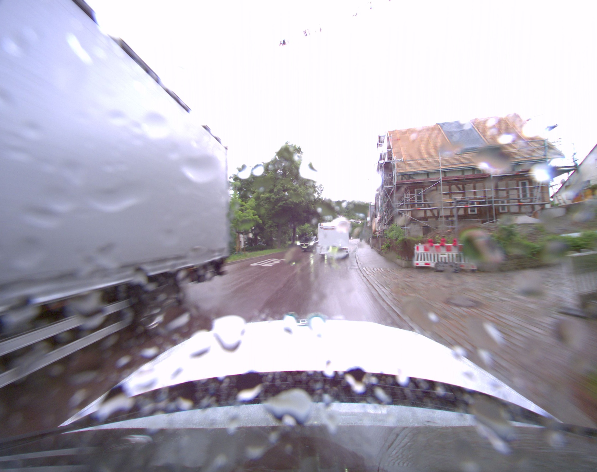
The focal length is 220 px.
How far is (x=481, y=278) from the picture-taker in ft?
23.2

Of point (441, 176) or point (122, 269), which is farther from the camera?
point (441, 176)

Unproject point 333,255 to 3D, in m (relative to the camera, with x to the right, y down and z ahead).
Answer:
(2.15, 1.47, 15.71)

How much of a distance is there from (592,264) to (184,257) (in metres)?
7.82

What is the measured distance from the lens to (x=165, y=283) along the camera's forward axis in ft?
11.3

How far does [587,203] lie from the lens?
13.8 feet

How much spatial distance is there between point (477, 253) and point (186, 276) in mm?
9741

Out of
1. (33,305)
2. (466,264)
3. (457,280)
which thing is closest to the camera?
(33,305)

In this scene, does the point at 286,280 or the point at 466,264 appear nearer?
the point at 286,280

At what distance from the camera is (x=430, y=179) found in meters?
16.2

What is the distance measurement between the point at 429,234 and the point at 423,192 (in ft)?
22.9

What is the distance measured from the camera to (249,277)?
8661 mm

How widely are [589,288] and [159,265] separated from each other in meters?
7.46

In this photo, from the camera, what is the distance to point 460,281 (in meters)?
6.93

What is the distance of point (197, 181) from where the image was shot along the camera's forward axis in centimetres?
462

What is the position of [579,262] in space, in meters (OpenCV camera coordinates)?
(5.25, 0.52, 4.24)

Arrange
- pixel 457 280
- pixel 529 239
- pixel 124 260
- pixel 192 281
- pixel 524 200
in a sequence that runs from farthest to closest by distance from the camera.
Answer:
pixel 524 200, pixel 529 239, pixel 457 280, pixel 192 281, pixel 124 260

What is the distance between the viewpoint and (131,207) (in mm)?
2910

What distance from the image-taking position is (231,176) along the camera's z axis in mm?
6347

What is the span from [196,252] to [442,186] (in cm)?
1853

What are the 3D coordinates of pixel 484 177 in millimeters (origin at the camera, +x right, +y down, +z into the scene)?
(12904, -4015, 15885)

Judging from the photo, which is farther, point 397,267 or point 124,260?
point 397,267

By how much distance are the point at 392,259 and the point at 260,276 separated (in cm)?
746
